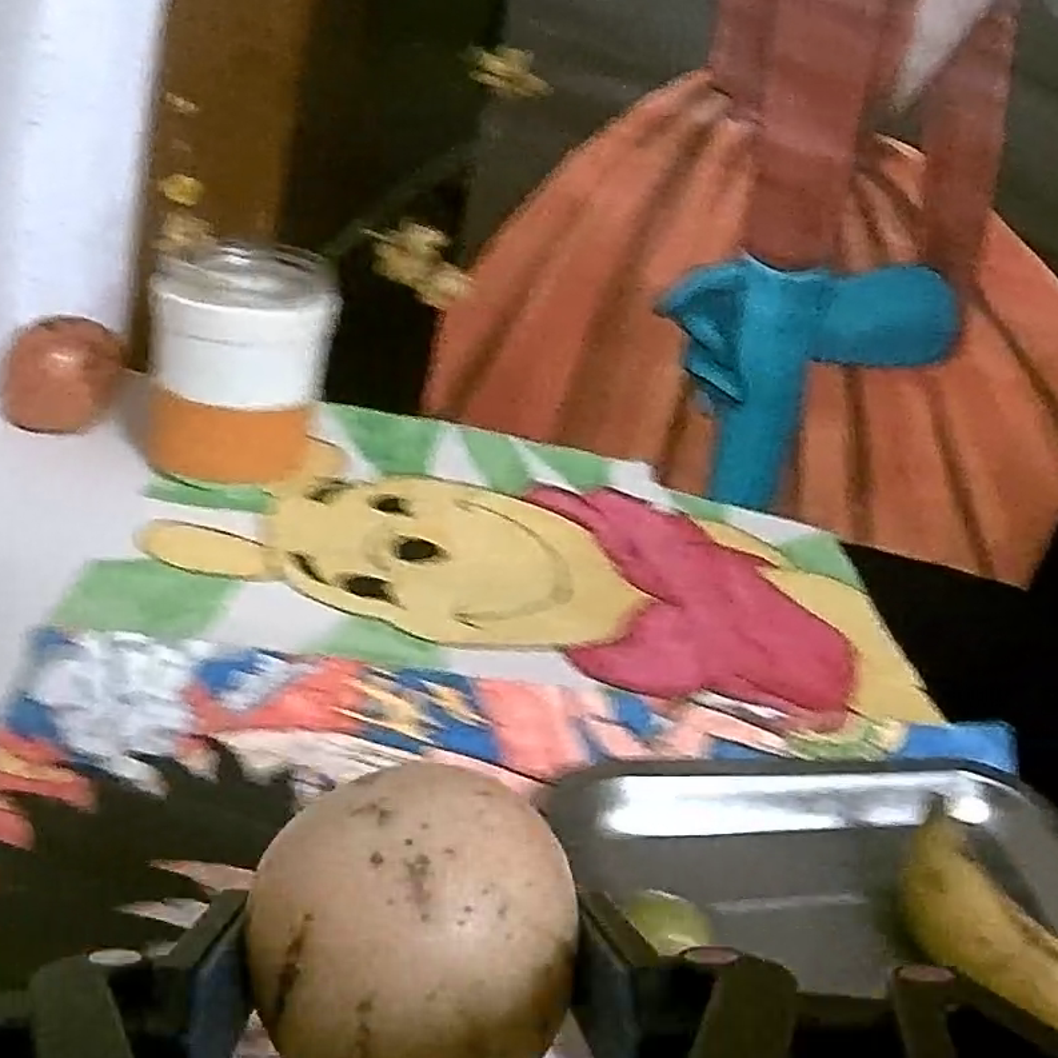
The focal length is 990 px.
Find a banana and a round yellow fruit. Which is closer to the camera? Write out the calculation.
Banana: pixel (961, 919), depth ≈ 26.3 cm
Round yellow fruit: pixel (412, 919), depth ≈ 12.6 cm
Depths: 12.6 < 26.3
Closer: round yellow fruit
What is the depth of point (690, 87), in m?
0.619
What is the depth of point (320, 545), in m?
0.444
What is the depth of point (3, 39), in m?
0.397
